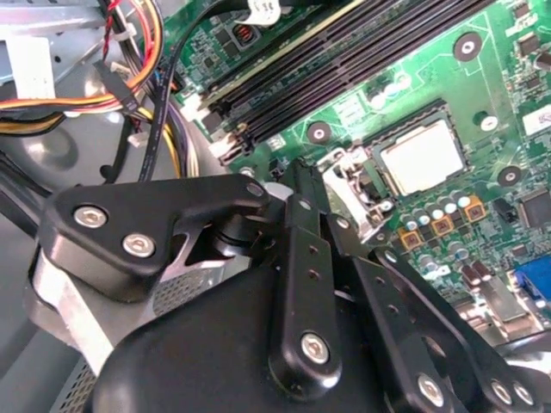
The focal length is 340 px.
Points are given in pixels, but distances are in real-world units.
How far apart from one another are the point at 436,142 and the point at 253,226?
11.0 centimetres

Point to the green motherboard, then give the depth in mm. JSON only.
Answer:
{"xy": [482, 95], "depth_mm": 161}

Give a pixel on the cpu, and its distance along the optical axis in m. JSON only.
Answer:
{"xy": [422, 160], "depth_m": 0.172}

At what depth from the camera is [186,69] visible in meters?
0.16

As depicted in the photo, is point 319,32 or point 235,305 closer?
point 235,305

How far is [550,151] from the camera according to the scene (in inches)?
6.90

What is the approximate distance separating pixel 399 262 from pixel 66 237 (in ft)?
0.33

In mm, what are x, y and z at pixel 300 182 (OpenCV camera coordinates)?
(10, -9, 142)

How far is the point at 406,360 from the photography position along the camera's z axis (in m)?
0.07

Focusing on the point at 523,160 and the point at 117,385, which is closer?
the point at 117,385

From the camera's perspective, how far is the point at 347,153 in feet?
0.58

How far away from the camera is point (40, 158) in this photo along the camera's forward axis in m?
0.20

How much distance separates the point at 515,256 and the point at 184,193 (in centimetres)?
21.3

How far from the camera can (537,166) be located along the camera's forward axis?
0.18 metres

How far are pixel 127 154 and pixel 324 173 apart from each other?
111 millimetres

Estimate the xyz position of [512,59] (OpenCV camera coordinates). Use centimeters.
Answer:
(10.8, -6.6, 15.3)

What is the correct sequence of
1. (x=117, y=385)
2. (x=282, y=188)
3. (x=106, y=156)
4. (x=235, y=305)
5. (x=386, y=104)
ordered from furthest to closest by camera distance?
1. (x=106, y=156)
2. (x=386, y=104)
3. (x=282, y=188)
4. (x=235, y=305)
5. (x=117, y=385)

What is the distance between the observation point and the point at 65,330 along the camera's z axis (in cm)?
8.0

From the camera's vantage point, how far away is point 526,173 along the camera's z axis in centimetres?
18.2
